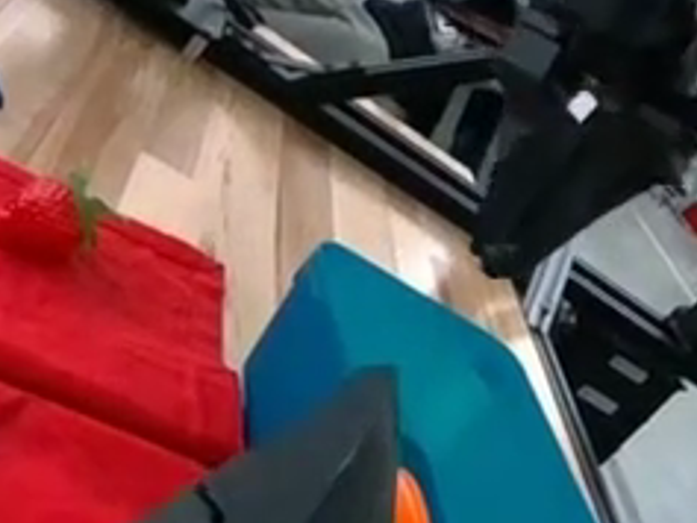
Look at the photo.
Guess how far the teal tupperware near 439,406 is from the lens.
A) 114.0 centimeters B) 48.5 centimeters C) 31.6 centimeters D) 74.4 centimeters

B)

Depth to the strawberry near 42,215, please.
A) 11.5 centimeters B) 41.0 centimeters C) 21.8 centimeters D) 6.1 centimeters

B)

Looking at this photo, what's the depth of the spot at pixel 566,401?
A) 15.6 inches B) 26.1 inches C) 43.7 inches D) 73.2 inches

B)

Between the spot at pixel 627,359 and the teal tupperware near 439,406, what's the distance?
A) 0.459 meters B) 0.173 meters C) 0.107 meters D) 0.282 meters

A)

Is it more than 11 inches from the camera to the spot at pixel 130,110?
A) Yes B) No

A)

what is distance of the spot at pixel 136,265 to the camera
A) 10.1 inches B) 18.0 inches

B)

